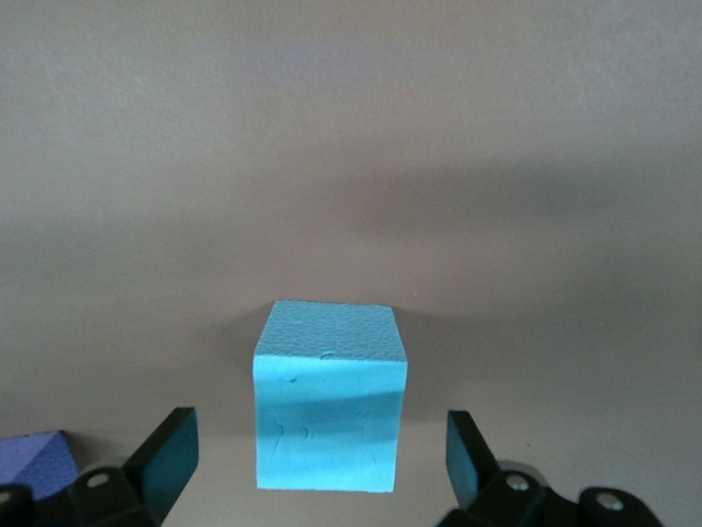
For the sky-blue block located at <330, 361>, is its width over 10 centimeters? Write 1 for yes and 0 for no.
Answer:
0
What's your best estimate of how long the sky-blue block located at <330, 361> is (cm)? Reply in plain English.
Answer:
Measured end to end, the sky-blue block located at <330, 361> is approximately 8.1 centimeters.
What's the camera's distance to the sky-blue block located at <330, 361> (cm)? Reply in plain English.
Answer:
The distance from the camera to the sky-blue block located at <330, 361> comes out to 16.2 centimeters.
